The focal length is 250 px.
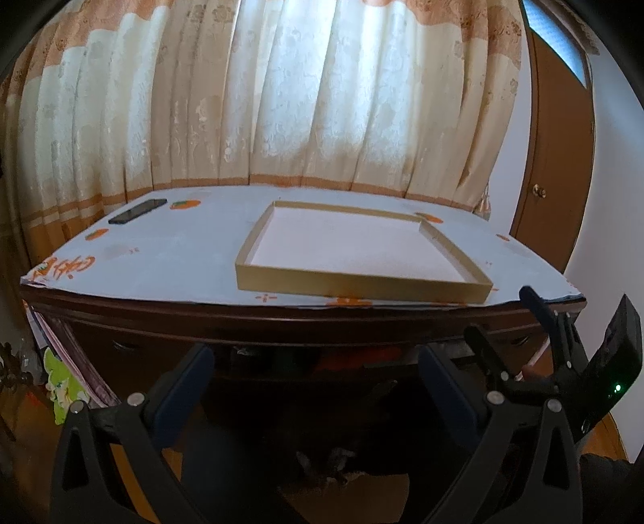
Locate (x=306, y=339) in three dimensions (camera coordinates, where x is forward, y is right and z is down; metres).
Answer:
(0.238, -0.008, 0.063)

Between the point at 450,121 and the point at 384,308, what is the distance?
2.350 ft

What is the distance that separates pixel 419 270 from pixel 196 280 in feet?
0.92

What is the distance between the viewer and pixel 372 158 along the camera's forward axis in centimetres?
66.7

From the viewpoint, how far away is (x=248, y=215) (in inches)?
17.57

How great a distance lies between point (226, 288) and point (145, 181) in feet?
2.19

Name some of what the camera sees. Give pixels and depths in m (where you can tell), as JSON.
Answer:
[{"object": "open drawer", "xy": [314, 359]}, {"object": "tray", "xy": [443, 288], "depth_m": 0.245}]

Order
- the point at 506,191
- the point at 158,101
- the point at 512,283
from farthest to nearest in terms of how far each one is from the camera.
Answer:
the point at 506,191 > the point at 158,101 > the point at 512,283

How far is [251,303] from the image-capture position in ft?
0.72

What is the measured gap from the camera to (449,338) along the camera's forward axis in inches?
10.34

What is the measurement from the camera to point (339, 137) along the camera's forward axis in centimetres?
62.8

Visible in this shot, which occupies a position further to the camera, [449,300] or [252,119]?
[252,119]

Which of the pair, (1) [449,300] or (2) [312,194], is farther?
(2) [312,194]

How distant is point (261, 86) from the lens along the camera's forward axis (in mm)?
516

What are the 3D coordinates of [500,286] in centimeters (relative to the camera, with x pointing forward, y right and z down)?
(29.7, 28.3, 1.6)

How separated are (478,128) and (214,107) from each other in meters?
0.84

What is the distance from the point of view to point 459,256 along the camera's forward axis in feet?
1.07

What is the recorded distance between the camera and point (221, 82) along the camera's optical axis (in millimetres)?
489
